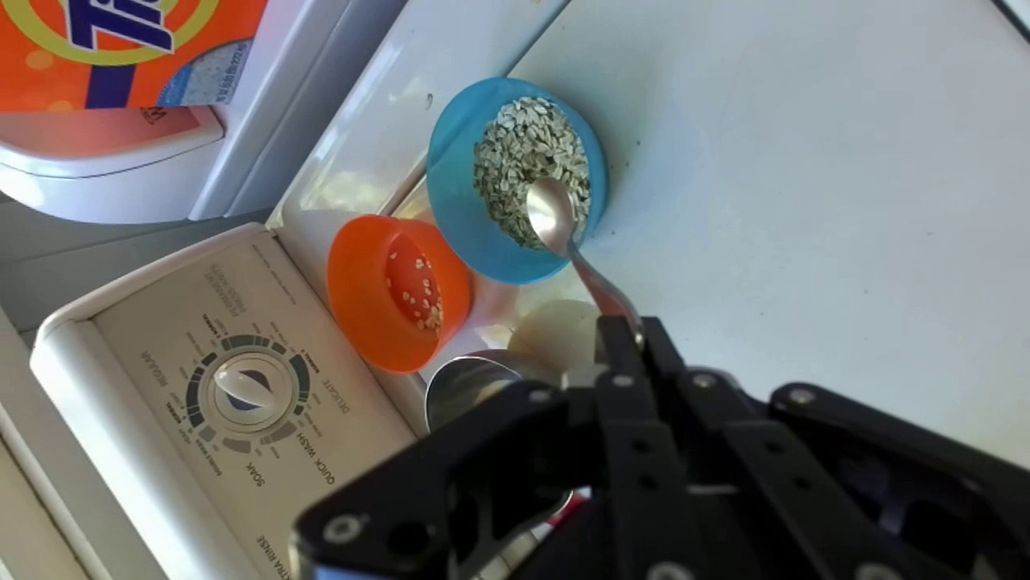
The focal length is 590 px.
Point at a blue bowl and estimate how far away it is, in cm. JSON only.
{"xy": [517, 264], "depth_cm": 37.6}
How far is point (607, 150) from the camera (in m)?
0.358
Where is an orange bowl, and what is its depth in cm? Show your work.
Pixel: (398, 284)
Edge pixels: (347, 223), (439, 347)
Size in pixels = sqrt((439 - 347)^2 + (347 - 223)^2) = 154 px
Physical size: about 11.7 cm
Distance = focal length * physical size / size in pixels = 590 * 11.7 / 154 = 44.8 cm
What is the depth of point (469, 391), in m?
0.420
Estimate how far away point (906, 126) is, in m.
0.276
